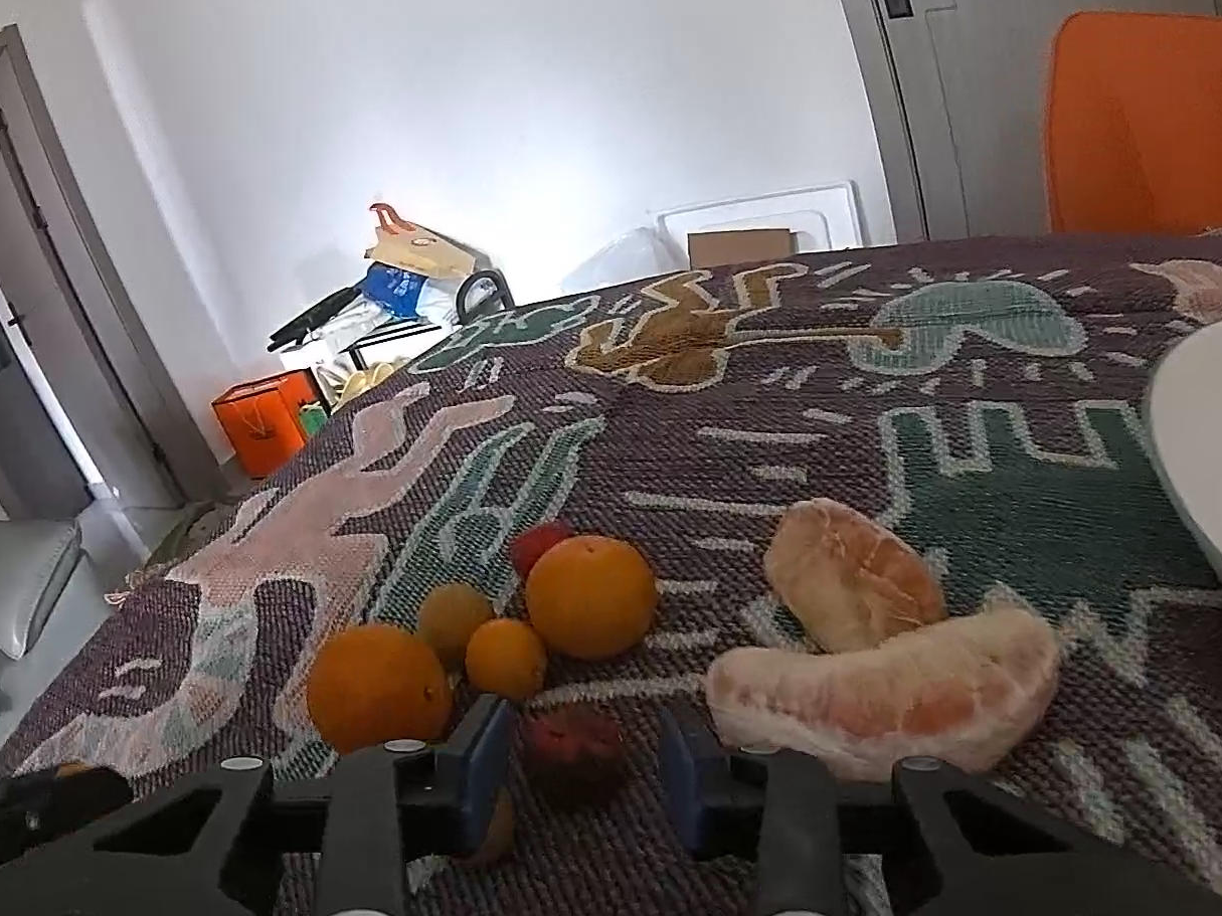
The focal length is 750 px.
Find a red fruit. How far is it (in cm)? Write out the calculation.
Location: (573, 752)
Opposite edges: (525, 768), (623, 745)
Size in pixels = √((623 − 525)² + (768 − 745)²) = 101 px
Physical size ≈ 2.4 cm
Depth = focal length × physical size / size in pixels = 750 × 2.4 / 101 = 17.8 cm
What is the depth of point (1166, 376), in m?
0.173
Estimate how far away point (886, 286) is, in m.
0.381
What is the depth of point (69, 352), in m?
2.356
